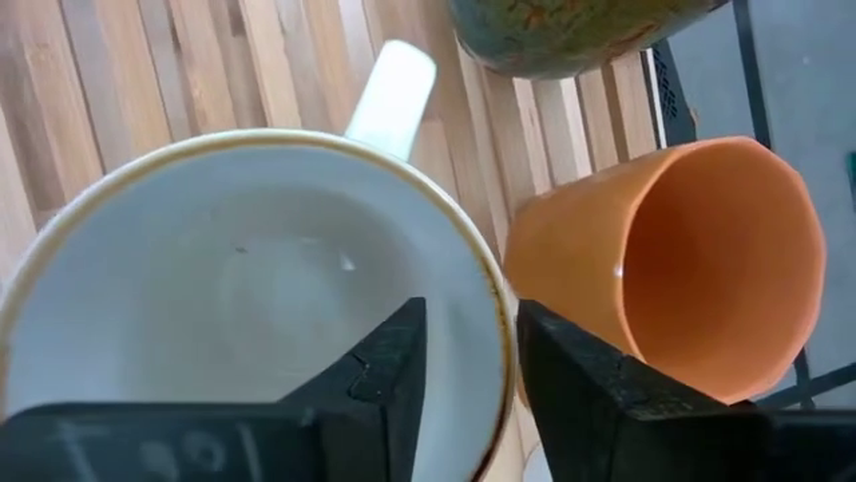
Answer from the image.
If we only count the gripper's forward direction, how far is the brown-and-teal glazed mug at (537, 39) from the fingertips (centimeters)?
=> roughly 9.4 centimeters
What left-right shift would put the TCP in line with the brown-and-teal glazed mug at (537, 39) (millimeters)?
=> right: 31 millimeters
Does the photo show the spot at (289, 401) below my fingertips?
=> yes
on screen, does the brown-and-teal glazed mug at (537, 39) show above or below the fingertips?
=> above
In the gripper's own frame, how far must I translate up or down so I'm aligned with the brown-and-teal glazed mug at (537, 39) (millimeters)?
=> up: 72 millimeters
